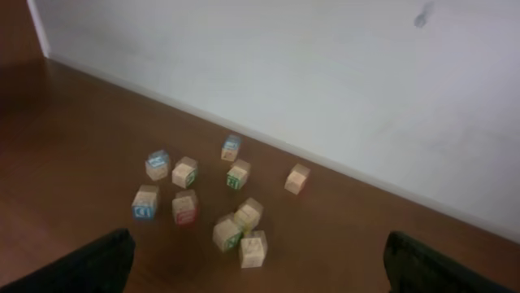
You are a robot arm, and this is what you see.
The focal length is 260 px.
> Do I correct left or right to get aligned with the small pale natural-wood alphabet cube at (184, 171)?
Left.
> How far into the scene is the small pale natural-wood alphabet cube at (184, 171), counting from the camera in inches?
About 19.3 inches.
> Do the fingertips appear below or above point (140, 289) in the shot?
Above.
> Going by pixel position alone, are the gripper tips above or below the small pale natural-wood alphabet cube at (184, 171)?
Below.
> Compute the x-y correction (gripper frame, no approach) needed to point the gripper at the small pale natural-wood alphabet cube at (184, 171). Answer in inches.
Left 5.4 inches; down 6.9 inches.
